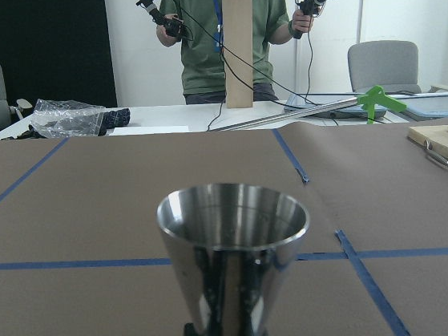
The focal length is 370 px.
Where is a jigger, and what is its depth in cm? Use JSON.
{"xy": [233, 236], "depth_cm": 17.6}
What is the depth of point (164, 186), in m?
0.50
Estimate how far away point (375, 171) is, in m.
0.51
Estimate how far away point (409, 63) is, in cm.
214.8
